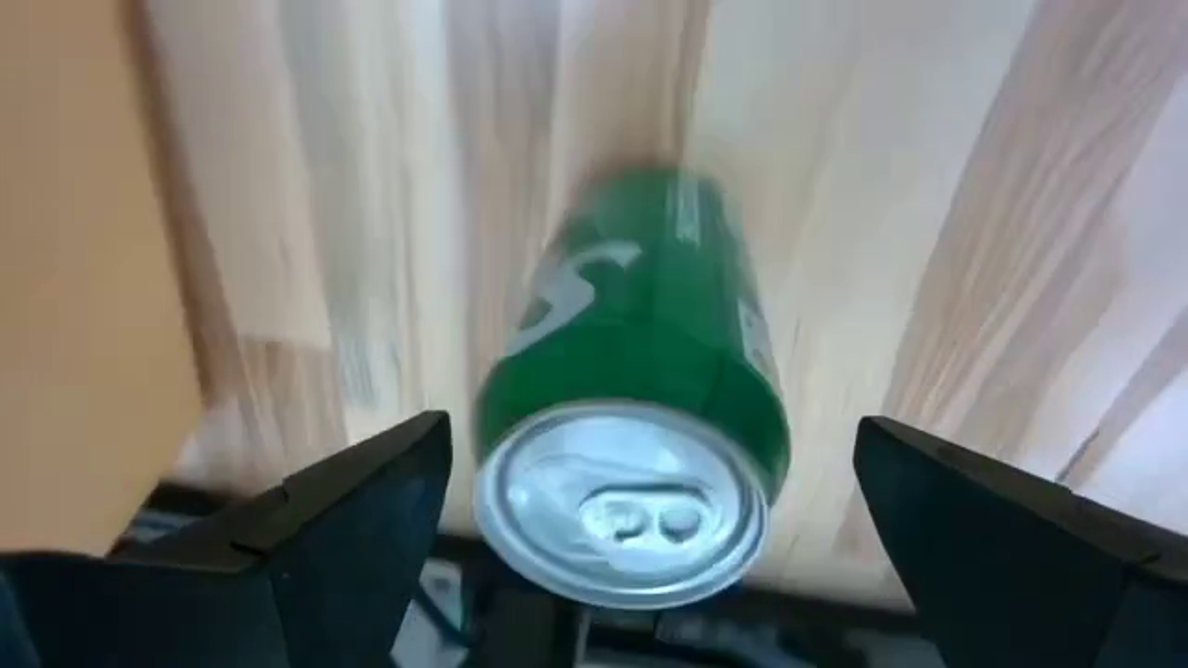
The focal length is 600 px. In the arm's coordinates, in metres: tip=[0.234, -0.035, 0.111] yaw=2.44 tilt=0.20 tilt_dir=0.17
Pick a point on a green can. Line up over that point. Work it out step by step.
Green can: at (633, 423)
Going straight down, the gripper lands at: (655, 444)
Error right in the image: about -0.004 m
Error up in the image: about 0.007 m
Image right, in the arm's axes = (cos(yaw), sin(yaw)) = (cos(2.44), sin(2.44)) = (-0.764, 0.645)
Image up, in the arm's axes = (-sin(yaw), cos(yaw)) = (-0.645, -0.764)
Move = error right * image right + error up * image up = -0.004 * (-0.764, 0.645) + 0.007 * (-0.645, -0.764) = (-0.001, -0.008) m
Goal = tip + move = (0.234, -0.035) + (-0.001, -0.008) = (0.233, -0.043) m
Length of the move = sqrt((-0.001)^2 + (-0.008)^2) = 0.008 m
Lined up before the move (within 0.02 m)? 0.008 < 0.02, so yes
